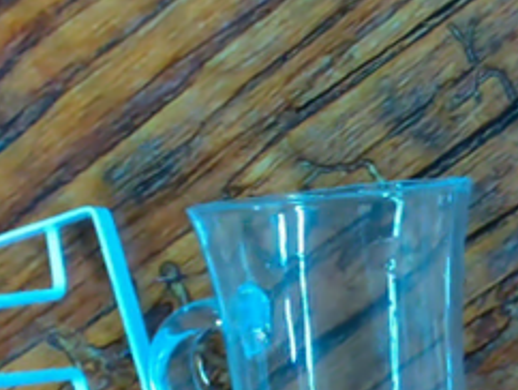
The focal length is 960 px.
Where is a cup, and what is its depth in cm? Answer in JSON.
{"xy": [332, 309], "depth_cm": 34.8}
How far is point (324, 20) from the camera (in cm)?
36.1
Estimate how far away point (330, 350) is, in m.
0.349
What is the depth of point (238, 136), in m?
0.365
